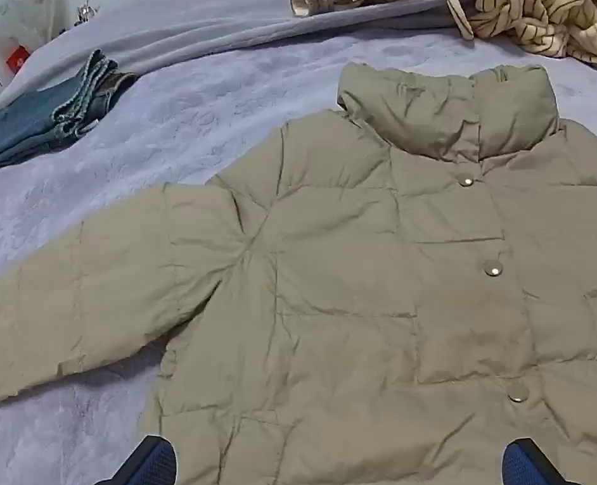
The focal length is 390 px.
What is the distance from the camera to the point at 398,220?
29.1 centimetres

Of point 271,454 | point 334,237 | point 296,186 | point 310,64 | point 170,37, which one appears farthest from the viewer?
point 170,37

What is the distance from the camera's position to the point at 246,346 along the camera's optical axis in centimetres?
27.1

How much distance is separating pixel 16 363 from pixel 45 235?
179 millimetres

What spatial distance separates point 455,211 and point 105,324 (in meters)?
0.311

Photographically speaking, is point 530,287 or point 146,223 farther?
point 146,223

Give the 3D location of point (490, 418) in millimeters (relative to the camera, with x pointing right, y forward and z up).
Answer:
(109, 187, -96)

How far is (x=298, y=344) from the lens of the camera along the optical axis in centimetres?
25.7

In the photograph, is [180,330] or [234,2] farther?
[234,2]

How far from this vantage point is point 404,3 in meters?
0.513

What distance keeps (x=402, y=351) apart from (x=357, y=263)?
0.234ft

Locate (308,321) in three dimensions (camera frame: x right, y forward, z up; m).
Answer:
(0.007, 0.263, -0.054)

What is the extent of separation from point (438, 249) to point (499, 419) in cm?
12.7

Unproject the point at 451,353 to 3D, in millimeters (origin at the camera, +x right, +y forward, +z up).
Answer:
(95, 224, -67)

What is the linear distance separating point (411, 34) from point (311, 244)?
0.420m

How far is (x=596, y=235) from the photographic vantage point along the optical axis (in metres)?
0.241

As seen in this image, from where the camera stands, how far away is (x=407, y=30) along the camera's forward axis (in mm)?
531

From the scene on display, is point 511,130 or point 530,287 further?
point 511,130

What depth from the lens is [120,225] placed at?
1.278 ft

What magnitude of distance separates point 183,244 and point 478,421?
10.91 inches

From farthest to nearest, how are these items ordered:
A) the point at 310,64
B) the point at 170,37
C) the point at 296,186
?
the point at 170,37 → the point at 310,64 → the point at 296,186

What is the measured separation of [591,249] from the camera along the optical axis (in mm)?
235

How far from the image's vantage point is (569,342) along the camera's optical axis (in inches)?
7.80
